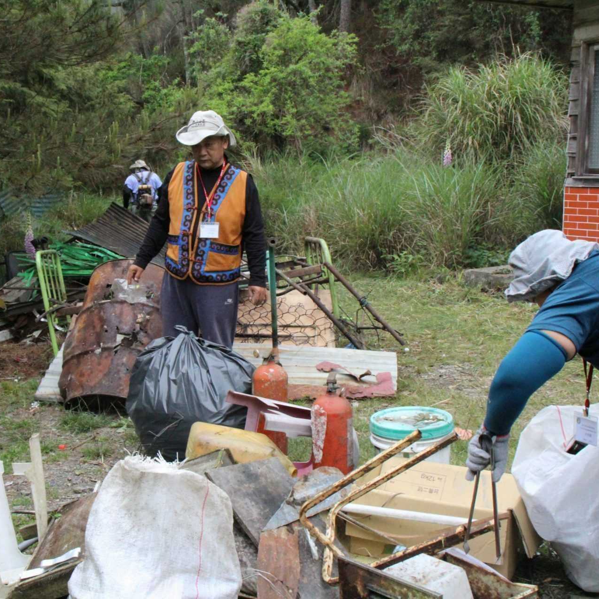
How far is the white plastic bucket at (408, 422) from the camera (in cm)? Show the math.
Opposite edges: (369, 417), (454, 429)
Real size ≈ 37.5 cm
Apparent size = √((454 - 369)² + (429 - 417)²) = 86 px
Focal length ≈ 770 px
Depth = focal length × real size / apparent size = 770 × 37.5 / 86 = 335.8 cm
